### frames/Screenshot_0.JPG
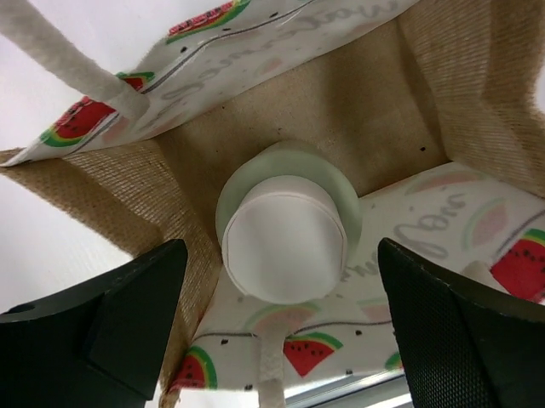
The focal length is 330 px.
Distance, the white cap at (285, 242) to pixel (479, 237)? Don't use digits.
eleven centimetres
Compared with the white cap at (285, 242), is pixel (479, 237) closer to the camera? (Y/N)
N
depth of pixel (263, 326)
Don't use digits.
seventeen centimetres
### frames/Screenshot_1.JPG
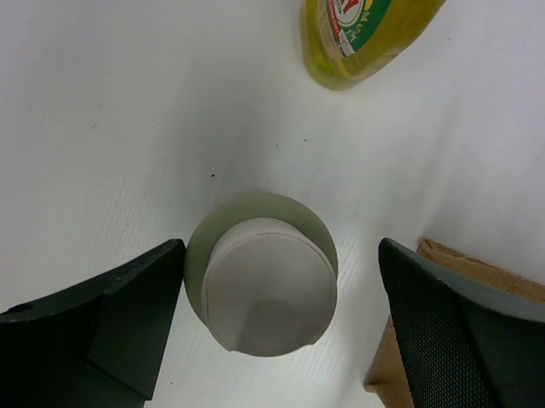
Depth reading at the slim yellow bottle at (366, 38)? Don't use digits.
eighteen centimetres
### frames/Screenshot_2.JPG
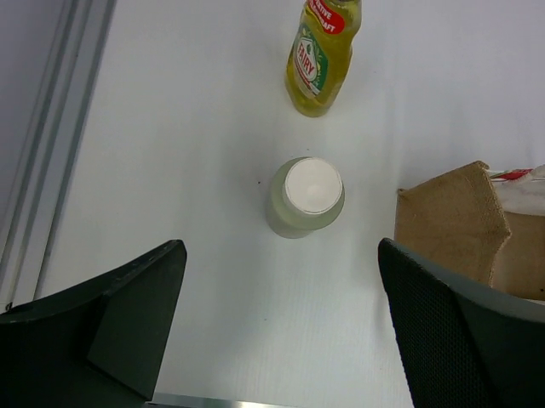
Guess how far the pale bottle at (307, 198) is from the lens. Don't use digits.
twenty-seven centimetres
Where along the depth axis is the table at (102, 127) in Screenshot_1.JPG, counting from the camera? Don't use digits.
twenty-five centimetres
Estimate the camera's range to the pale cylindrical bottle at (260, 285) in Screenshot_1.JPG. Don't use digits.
eleven centimetres
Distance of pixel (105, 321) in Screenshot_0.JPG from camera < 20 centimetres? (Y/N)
Y
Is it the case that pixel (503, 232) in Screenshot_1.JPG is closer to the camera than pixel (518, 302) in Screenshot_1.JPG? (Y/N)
N
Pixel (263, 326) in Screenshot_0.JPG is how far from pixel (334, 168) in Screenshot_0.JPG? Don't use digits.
nine centimetres
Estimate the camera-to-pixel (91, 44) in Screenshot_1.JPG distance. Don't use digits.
twenty-four centimetres
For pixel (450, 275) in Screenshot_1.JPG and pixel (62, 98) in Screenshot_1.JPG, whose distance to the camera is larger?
pixel (62, 98) in Screenshot_1.JPG
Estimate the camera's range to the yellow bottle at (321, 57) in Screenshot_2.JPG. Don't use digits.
thirty-four centimetres
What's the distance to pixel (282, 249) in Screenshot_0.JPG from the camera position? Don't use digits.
twelve centimetres
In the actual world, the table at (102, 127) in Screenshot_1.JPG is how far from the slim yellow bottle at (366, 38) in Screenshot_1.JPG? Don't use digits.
nineteen centimetres
